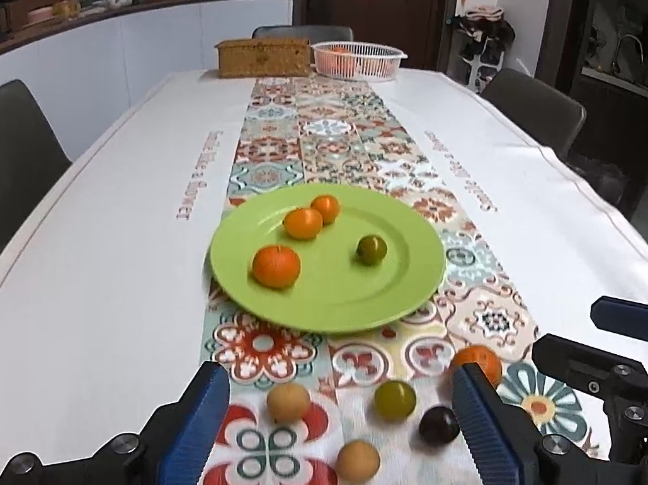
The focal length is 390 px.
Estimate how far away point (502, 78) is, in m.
0.863
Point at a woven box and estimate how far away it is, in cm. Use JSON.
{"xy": [241, 57], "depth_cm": 90.9}
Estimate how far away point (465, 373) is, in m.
0.108
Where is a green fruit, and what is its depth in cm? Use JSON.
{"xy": [395, 397], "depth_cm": 23.9}
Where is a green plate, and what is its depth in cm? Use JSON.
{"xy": [339, 295], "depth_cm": 33.0}
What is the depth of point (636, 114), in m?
1.794
